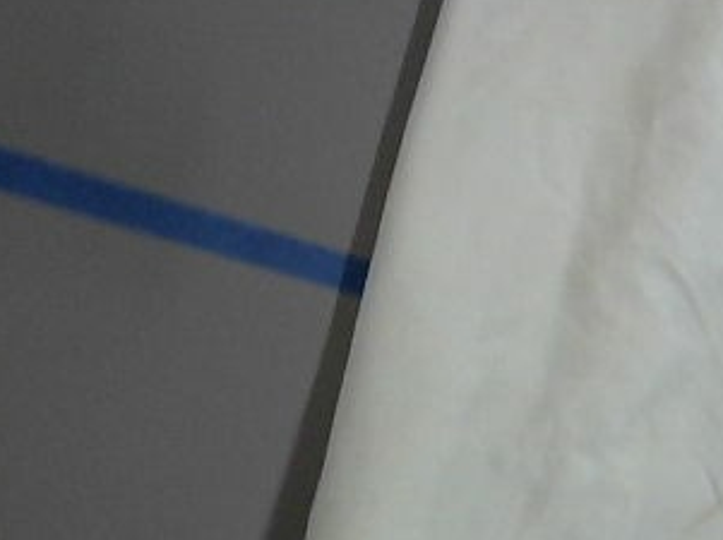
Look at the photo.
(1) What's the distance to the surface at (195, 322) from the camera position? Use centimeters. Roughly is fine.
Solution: 28
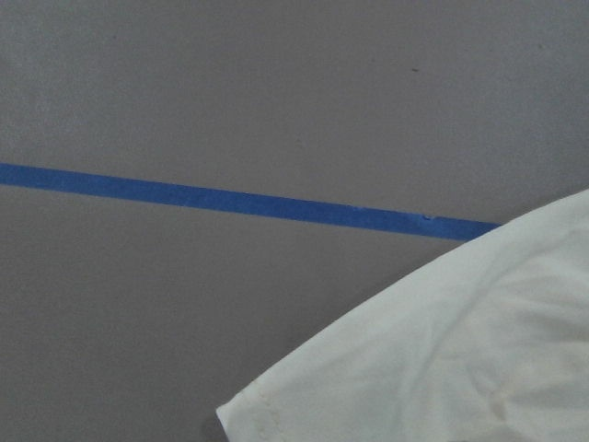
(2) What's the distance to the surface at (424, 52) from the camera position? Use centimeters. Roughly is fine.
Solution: 22
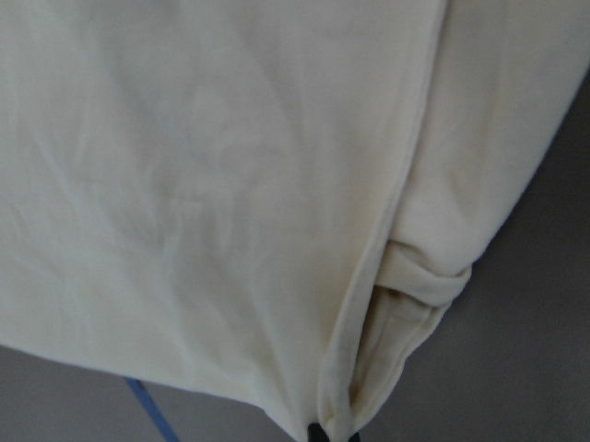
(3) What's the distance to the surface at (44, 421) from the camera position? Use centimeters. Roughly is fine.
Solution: 27
